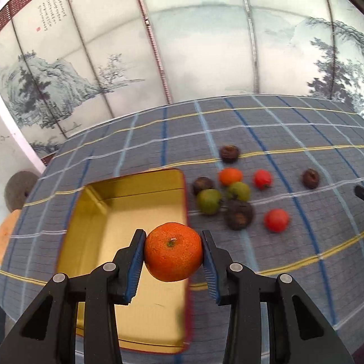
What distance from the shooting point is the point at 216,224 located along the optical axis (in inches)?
9.12

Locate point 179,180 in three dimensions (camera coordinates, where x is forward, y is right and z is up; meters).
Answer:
(0.268, -0.004, 0.002)

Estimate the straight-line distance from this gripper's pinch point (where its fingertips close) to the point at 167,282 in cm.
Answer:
10.3

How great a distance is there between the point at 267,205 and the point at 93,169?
0.380 metres

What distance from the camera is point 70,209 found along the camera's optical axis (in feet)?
1.000

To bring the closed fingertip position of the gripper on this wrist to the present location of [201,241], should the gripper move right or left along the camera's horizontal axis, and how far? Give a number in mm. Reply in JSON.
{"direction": "right", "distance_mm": 20}

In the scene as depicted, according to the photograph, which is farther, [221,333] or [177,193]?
[177,193]

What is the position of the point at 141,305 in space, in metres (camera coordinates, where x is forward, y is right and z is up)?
(0.169, -0.049, -0.152)

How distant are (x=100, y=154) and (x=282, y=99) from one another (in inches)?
24.85

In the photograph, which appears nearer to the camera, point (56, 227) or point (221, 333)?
point (221, 333)

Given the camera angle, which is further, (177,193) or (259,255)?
(177,193)

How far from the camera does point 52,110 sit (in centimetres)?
98.6

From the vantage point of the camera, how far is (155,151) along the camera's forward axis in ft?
1.244

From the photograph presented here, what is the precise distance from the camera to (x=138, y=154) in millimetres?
385

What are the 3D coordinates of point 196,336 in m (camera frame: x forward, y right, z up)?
(0.135, 0.020, -0.171)

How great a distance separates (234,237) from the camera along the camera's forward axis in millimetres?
212

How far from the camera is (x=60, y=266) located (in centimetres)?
17.2

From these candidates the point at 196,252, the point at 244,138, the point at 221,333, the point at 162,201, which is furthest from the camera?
the point at 244,138

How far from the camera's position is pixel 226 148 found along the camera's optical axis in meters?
0.308

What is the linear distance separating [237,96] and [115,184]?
1.667 ft

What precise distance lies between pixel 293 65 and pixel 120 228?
41.37 inches

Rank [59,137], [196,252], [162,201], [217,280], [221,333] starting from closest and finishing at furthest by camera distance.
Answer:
[217,280]
[196,252]
[221,333]
[162,201]
[59,137]

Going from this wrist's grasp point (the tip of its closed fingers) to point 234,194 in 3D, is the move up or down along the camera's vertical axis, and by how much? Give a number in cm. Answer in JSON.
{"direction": "up", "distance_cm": 2.4}

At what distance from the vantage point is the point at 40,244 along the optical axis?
0.251 meters

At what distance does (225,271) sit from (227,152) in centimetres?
25.6

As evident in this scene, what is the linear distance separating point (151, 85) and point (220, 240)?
2.952 feet

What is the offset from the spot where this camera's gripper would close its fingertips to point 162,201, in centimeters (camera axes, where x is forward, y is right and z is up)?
(14.8, -2.3, 1.0)
